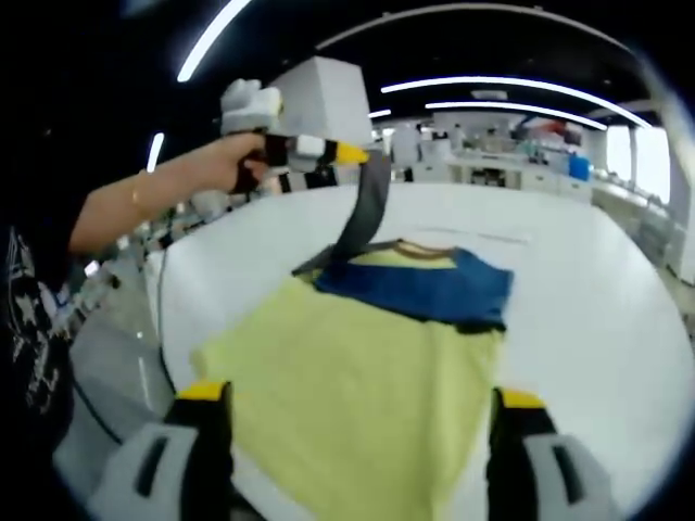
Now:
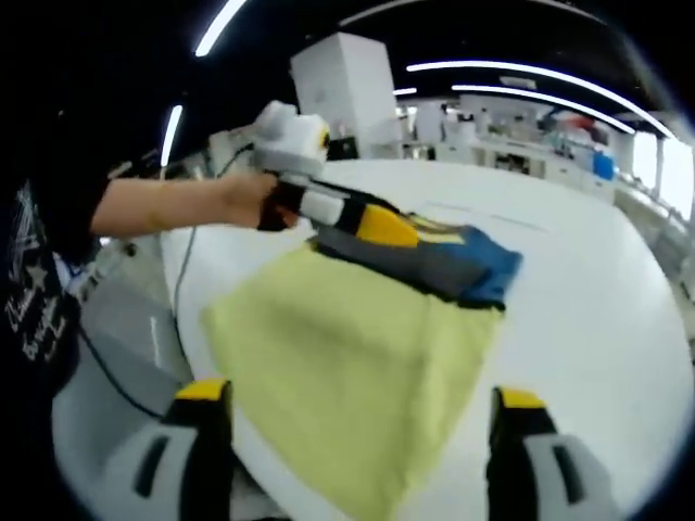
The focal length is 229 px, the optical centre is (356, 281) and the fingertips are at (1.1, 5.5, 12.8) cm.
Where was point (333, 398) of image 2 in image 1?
[342, 436]
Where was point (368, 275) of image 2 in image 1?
[363, 308]
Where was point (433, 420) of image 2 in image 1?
[450, 447]
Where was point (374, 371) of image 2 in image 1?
[382, 405]
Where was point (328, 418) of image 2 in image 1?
[339, 456]
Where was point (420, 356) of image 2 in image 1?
[428, 385]
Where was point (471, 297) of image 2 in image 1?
[470, 322]
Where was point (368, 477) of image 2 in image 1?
[391, 510]
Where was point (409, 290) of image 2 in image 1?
[407, 321]
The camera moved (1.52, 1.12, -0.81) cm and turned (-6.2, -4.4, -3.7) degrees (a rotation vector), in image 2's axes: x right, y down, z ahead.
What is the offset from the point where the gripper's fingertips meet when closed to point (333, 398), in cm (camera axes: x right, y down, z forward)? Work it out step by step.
Match in image 1: (342, 436)
Lens distortion: significant, but it mostly cancels in the depth
Corrected for the turn = (342, 436) rotated by (6.2, 4.4, 3.7) degrees = (351, 401)
Parallax in x = 351 − 333 = 18 px
Pixels from centre = 351 − 356 = -5 px
Depth = (focal length × move right − pixels from centre × move ahead) / parallax = (229 × 1.52 − (-5) × (-0.81)) / 18 = (348.08 − 4.05) / 18 = 344.03 / 18 = 19.1 cm
Right of the camera ≈ -2.1 cm
Down from the camera ≈ 10.9 cm
Offset = (right, down, depth) − fingertips = (-2.1, 10.9, 19.1) − (1.1, 5.5, 12.8) = (-3.2, 5.4, 6.3) cm
If I closed now, would that point be between the fingertips? no
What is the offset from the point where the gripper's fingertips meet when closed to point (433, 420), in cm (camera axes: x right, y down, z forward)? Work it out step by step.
Match in image 1: (450, 447)
Lens distortion: too large to triangulate
Depth by eye ≈ 15.3 cm
Right of the camera ≈ 6.2 cm
Down from the camera ≈ 11.3 cm
Offset = (right, down, depth) − fingertips = (6.2, 11.3, 15.3) − (1.1, 5.5, 12.8) = (5.1, 5.8, 2.5) cm
If I closed now, would that point be between the fingertips? no
